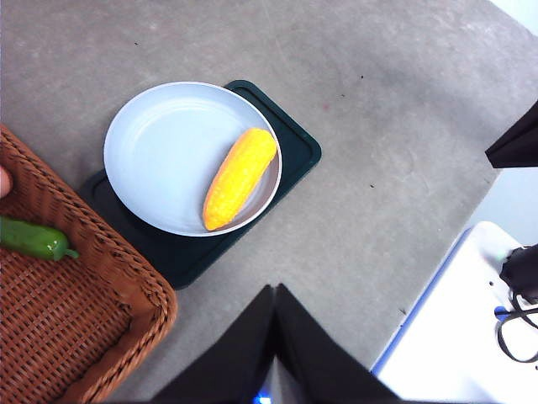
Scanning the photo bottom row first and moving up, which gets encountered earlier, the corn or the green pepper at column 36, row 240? the green pepper
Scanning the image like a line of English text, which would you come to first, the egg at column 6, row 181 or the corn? the egg
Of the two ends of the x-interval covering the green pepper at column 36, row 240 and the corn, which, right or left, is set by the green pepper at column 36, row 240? left
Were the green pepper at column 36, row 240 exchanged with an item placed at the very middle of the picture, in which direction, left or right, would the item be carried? left
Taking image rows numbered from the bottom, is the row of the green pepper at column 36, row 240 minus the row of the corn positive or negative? negative
